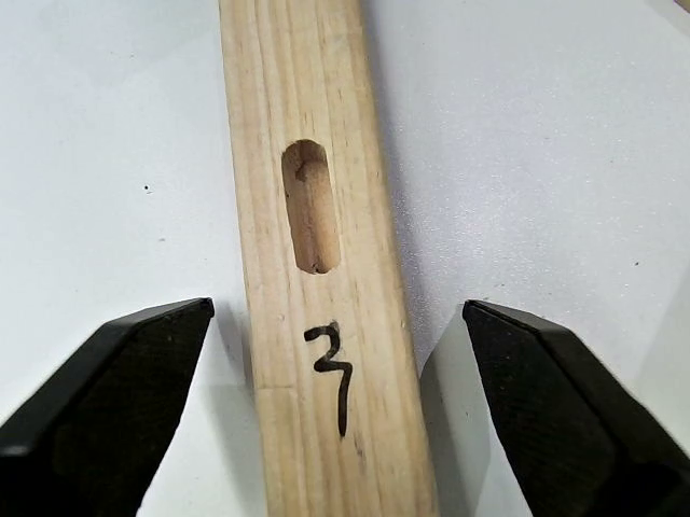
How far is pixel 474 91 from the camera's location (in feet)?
0.37

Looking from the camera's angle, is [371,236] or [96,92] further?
[96,92]

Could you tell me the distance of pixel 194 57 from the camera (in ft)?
0.41

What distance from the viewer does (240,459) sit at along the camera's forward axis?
0.11 m

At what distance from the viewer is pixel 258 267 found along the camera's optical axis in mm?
84

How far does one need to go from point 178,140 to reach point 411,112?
0.08m

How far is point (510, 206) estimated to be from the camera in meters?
0.11

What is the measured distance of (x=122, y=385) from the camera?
63 mm

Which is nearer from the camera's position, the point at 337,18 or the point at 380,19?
the point at 337,18

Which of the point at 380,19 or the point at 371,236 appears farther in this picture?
the point at 380,19

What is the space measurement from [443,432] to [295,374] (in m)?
0.05

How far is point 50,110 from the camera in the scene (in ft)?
0.41

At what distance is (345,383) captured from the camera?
0.08 m

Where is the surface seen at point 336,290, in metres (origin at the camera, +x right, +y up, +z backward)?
(-0.002, -0.002, -0.081)

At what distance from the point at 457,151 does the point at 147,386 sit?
11.1 centimetres

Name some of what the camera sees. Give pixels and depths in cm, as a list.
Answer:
- loose leg (314, 97): 8.8 cm

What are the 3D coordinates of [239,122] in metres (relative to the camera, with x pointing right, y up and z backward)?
(-0.028, 0.043, -0.089)

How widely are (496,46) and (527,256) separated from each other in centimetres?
7.4
